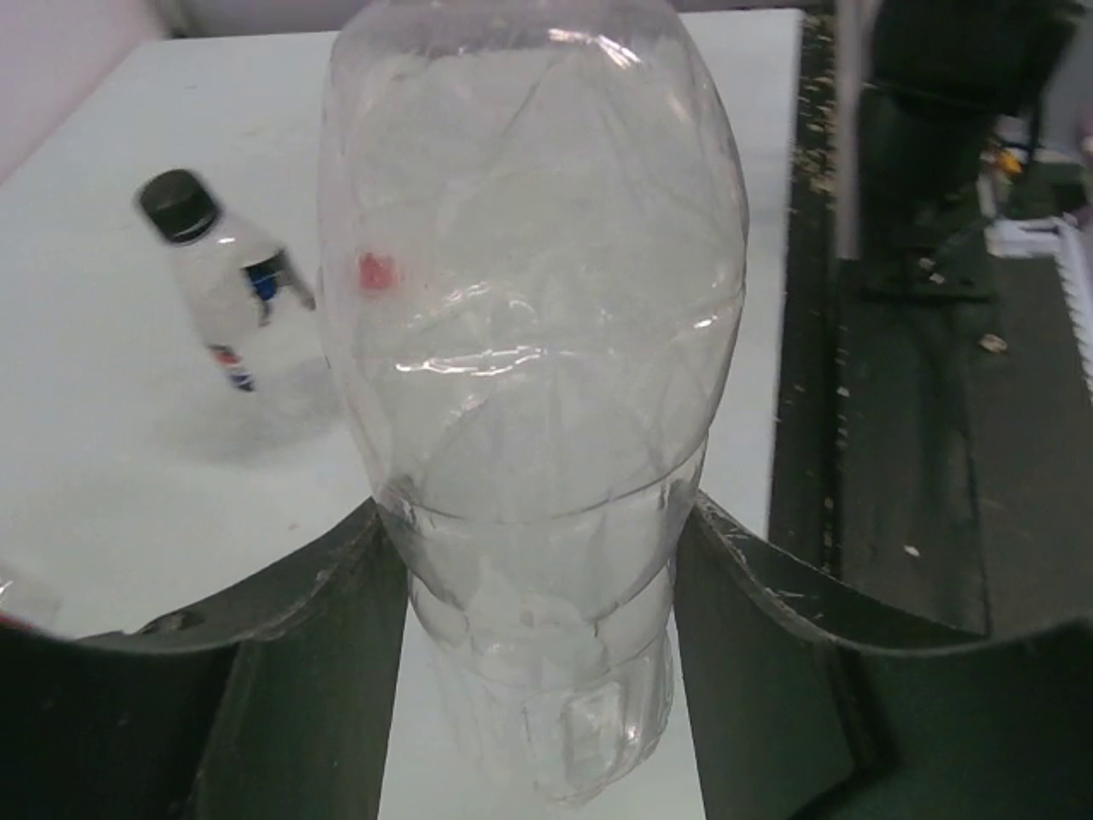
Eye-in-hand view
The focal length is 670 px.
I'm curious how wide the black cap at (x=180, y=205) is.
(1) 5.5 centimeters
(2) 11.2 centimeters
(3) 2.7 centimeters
(3) 2.7 centimeters
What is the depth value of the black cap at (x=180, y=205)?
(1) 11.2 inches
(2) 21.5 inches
(1) 11.2 inches
